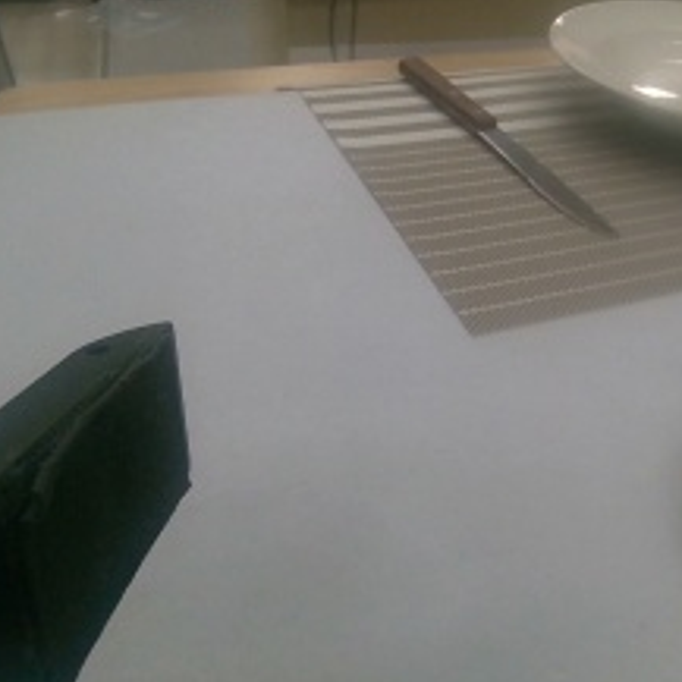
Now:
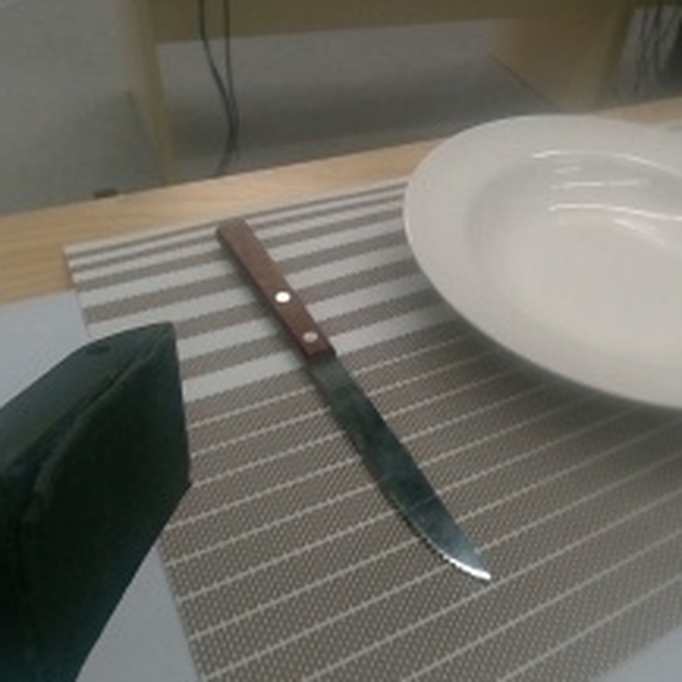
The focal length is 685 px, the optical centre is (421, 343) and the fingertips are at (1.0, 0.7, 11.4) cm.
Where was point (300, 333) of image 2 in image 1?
[471, 111]
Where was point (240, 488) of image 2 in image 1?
[430, 183]
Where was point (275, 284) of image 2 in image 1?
[448, 87]
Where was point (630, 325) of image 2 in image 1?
out of view
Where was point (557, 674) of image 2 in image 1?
[671, 282]
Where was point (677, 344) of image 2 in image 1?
out of view
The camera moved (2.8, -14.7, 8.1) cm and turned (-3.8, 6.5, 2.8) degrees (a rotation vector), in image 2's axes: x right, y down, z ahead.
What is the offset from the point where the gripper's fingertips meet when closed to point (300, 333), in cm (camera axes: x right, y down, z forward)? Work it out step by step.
Same point in image 1: (471, 111)
Lens distortion: small
Corrected for the turn = (471, 111) rotated by (3.8, -6.5, -2.8) degrees = (381, 59)
Parallax in y = 59 - 333 = -274 px
Pixels from centre = 59 - 343 = -284 px
Depth = (focal length * move down - pixels from centre * move ahead) / parallax = (685 * (-14.7) - (-284) * 8.1) / (-274) = (-10069.5 - (-2300.4)) / (-274) = -7769.1 / (-274) = 28.4 cm
Right of the camera = (x - centre x) * depth / focal length = (300 - 421) * 28.4 / 685 = -5.0 cm
Down from the camera = (y - centre y) * depth / focal length = (333 - 343) * 28.4 / 685 = -0.4 cm
From the fingertips = (right, down, depth) - fingertips = (-5.0, -0.4, 28.4) - (1.0, 0.7, 11.4) = (-6.0, -1.1, 17.0) cm
Would closing now pinch that exact spot? no
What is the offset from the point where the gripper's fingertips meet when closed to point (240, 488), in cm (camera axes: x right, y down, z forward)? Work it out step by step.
Same point in image 1: (430, 183)
Lens distortion: small
Corrected for the turn = (430, 183) rotated by (3.8, -6.5, -2.8) degrees = (342, 135)
Parallax in y = 135 - 488 = -353 px
Pixels from centre = 135 - 343 = -208 px
Depth = (focal length * move down - pixels from centre * move ahead) / parallax = (685 * (-14.7) - (-208) * 8.1) / (-353) = (-10069.5 - (-1684.8)) / (-353) = -8384.7 / (-353) = 23.8 cm
Right of the camera = (x - centre x) * depth / focal length = (240 - 421) * 23.8 / 685 = -6.3 cm
Down from the camera = (y - centre y) * depth / focal length = (488 - 343) * 23.8 / 685 = 5.0 cm
From the fingertips = (right, down, depth) - fingertips = (-6.3, 5.0, 23.8) - (1.0, 0.7, 11.4) = (-7.3, 4.3, 12.4) cm
Would closing now pinch that exact spot? no
